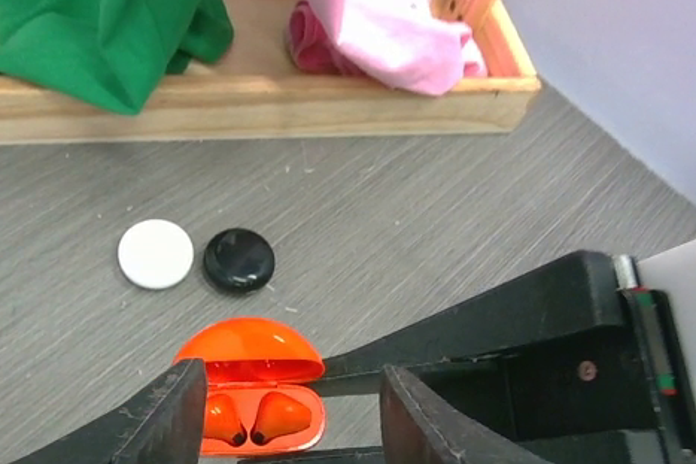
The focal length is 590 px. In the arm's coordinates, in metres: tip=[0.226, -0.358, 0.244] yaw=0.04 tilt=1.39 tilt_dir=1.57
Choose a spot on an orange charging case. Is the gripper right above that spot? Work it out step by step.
Orange charging case: at (257, 357)
Going straight down, the gripper lands at: (268, 415)
Offset right in the image ≈ -0.007 m
Offset up in the image ≈ 0.012 m
Image right, in the arm's axes = (cos(yaw), sin(yaw)) = (cos(0.04), sin(0.04)) = (0.999, 0.040)
Image up, in the arm's axes = (-sin(yaw), cos(yaw)) = (-0.040, 0.999)
Move = offset right × image right + offset up × image up = -0.007 × (0.999, 0.040) + 0.012 × (-0.040, 0.999) = (-0.007, 0.012) m
Goal = tip + move = (0.226, -0.358) + (-0.007, 0.012) = (0.219, -0.346) m
Distance to move = √((-0.007)² + 0.012²) = 0.014 m
Lined up (within 0.02 m)? 0.014 < 0.02, so yes
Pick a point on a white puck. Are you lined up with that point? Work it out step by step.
White puck: at (157, 252)
Going straight down, the gripper lands at: (268, 415)
Offset right in the image ≈ -0.053 m
Offset up in the image ≈ 0.162 m
Image right, in the arm's axes = (cos(yaw), sin(yaw)) = (cos(0.04), sin(0.04)) = (0.999, 0.040)
Image up, in the arm's axes = (-sin(yaw), cos(yaw)) = (-0.040, 0.999)
Move = offset right × image right + offset up × image up = -0.053 × (0.999, 0.040) + 0.162 × (-0.040, 0.999) = (-0.059, 0.160) m
Goal = tip + move = (0.226, -0.358) + (-0.059, 0.160) = (0.167, -0.198) m
Distance to move = √((-0.059)² + 0.160²) = 0.171 m
Lined up (within 0.02 m)? 0.171 ≥ 0.02, so no
